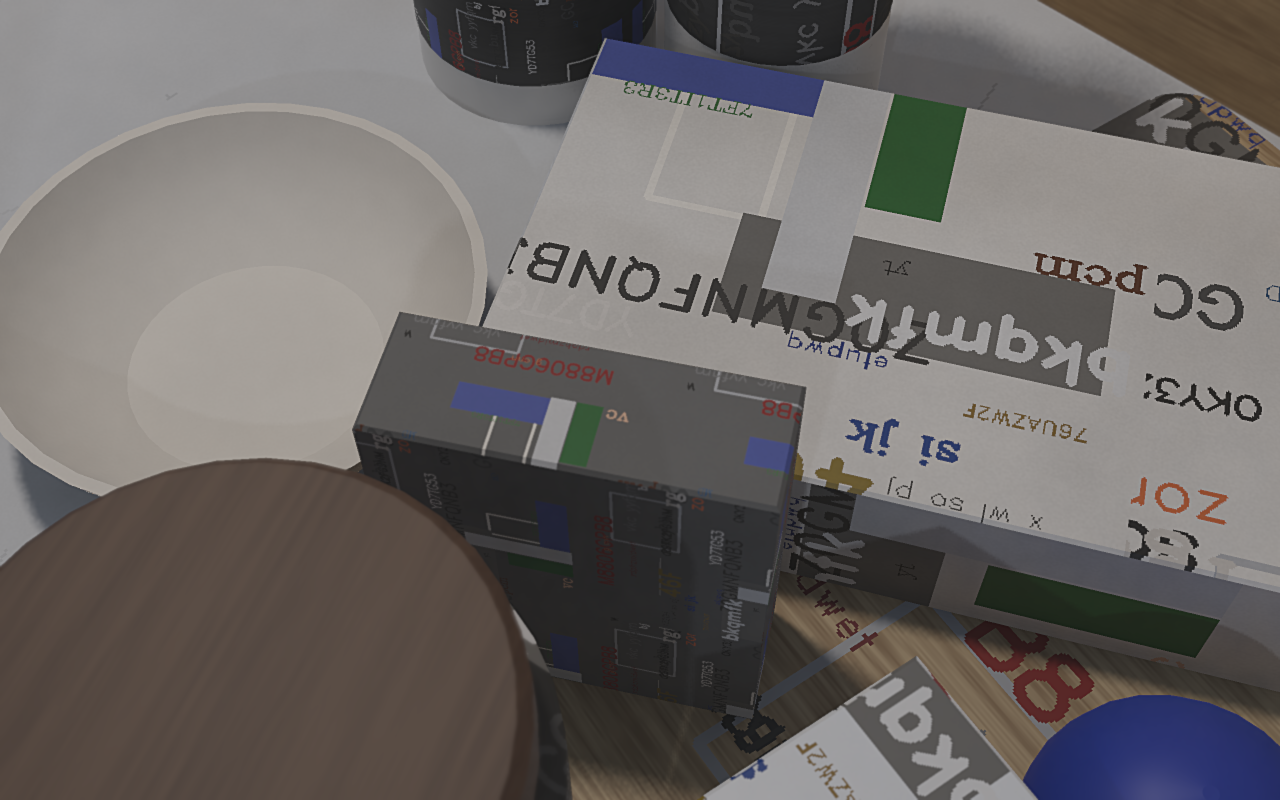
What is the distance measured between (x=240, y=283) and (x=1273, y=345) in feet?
0.817

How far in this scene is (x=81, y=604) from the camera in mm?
200

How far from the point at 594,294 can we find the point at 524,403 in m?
0.079

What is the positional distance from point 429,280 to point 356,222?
0.030 m

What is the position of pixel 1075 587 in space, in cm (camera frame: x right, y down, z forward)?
(9.1, 3.9, 33.0)

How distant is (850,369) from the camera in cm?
34.2

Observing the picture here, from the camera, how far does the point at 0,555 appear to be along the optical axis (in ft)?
1.193

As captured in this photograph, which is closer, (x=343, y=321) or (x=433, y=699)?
(x=433, y=699)

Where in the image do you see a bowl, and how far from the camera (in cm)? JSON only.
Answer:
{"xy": [222, 290], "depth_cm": 40.3}

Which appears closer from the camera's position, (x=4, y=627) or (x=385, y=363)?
(x=4, y=627)

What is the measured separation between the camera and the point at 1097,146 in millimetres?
379

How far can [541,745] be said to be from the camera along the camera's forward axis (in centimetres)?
20.7

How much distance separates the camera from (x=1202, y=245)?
36.1 centimetres

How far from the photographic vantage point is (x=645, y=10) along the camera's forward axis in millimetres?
432

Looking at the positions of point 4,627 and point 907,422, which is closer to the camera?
point 4,627

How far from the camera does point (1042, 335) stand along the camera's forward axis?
0.347 m

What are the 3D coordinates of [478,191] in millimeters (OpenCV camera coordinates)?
(-44, -57, 427)

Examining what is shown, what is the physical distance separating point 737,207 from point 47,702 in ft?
0.709
